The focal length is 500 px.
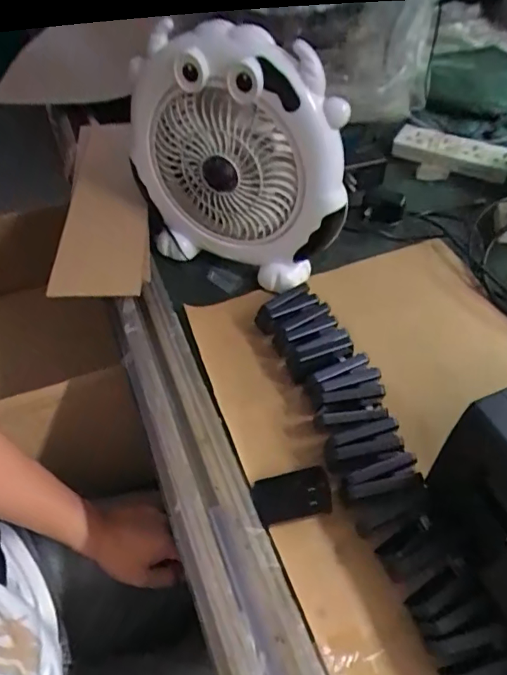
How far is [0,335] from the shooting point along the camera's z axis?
0.884m

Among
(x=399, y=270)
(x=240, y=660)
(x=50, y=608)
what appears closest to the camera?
(x=240, y=660)

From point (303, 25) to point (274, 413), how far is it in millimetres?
463

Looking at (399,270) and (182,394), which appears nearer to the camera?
(182,394)

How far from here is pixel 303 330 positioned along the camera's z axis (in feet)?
1.741

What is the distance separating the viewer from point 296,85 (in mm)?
460

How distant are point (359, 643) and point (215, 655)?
11.1 centimetres

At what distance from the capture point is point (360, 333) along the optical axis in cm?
69.1

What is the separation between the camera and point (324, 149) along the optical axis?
471 millimetres

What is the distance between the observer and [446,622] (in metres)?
0.365

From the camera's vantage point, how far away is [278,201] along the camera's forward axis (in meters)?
0.538

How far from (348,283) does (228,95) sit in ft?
0.877

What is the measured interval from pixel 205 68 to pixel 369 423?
36.9 cm

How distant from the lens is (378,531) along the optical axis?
433 millimetres

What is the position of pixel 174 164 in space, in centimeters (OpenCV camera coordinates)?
(-8.9, -19.5, 56.9)

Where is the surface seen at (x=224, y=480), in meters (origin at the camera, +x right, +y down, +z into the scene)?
(-0.026, 0.128, 0.451)

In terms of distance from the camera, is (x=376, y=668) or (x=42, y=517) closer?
(x=376, y=668)

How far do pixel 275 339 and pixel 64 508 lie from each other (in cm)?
28.0

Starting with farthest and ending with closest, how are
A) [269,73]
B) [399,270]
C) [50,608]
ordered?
[399,270], [50,608], [269,73]

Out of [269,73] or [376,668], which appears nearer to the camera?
[376,668]

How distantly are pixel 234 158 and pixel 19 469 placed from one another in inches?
15.10

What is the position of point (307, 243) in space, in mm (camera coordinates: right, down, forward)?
(59, -104, 558)

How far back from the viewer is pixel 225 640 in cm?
36.9
